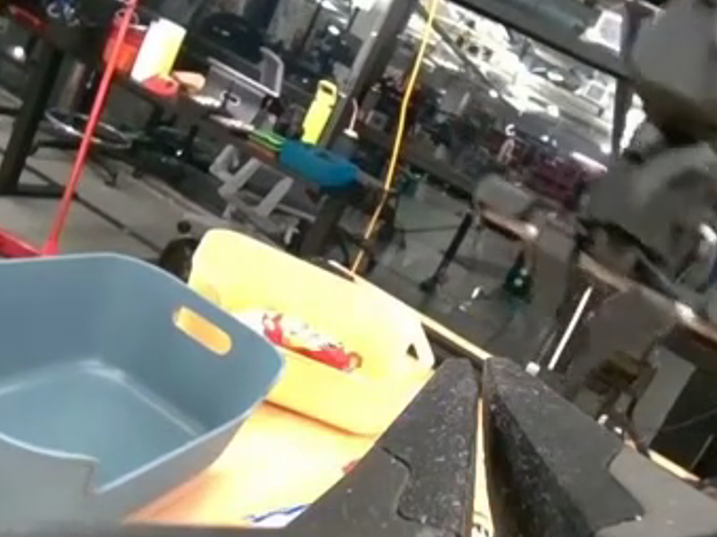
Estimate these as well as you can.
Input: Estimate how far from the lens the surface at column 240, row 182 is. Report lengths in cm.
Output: Roughly 319.4 centimeters from the viewpoint.
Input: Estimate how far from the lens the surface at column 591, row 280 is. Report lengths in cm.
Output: Roughly 39.3 centimeters from the viewpoint.
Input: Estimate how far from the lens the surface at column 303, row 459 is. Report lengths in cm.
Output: Roughly 48.8 centimeters from the viewpoint.
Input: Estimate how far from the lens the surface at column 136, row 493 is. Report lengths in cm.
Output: Roughly 35.0 centimeters from the viewpoint.
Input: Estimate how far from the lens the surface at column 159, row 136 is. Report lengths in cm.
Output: Roughly 357.5 centimeters from the viewpoint.
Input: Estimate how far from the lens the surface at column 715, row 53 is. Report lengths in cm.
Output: Roughly 33.4 centimeters from the viewpoint.
